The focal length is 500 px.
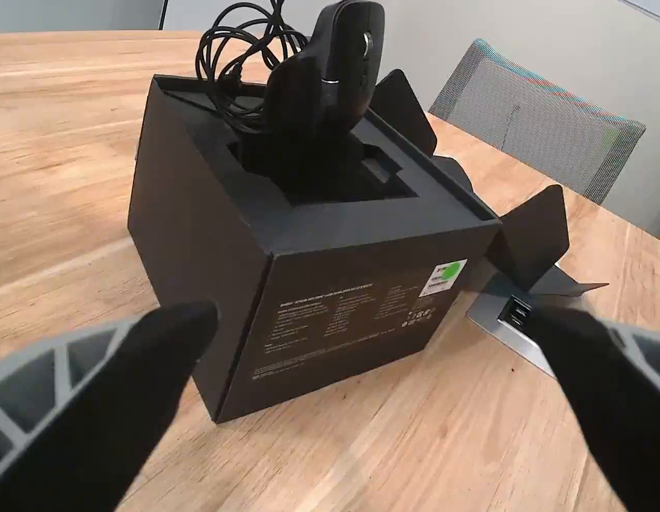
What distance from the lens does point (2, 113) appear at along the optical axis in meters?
0.545

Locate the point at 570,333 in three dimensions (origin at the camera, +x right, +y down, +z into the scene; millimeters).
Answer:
(47, 16, 96)

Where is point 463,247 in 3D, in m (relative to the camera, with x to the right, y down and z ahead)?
(0.105, -0.005, 0.391)

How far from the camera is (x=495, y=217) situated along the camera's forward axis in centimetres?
39.8

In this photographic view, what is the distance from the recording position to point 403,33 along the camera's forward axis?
9.139ft

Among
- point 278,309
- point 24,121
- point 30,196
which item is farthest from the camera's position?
point 24,121

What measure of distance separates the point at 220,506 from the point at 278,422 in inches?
2.92

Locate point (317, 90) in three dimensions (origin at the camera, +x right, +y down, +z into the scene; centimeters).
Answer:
(-0.9, -10.4, 30.5)

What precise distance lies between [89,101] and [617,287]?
79.5 centimetres

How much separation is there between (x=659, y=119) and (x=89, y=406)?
2.789m

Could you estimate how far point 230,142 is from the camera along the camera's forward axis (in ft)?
1.185

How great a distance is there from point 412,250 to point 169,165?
0.629ft

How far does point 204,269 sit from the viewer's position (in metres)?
0.339

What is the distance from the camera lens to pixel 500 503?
37.2cm

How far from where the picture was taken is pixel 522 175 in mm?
952

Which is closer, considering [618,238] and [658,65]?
[618,238]

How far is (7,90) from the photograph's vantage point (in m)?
0.584

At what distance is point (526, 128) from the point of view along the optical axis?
3.498ft

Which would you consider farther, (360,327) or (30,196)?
(30,196)

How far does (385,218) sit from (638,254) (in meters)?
0.711

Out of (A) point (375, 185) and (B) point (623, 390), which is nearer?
(B) point (623, 390)

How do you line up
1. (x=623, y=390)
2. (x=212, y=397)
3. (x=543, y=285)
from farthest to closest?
(x=543, y=285), (x=212, y=397), (x=623, y=390)

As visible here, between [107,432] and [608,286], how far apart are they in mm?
769
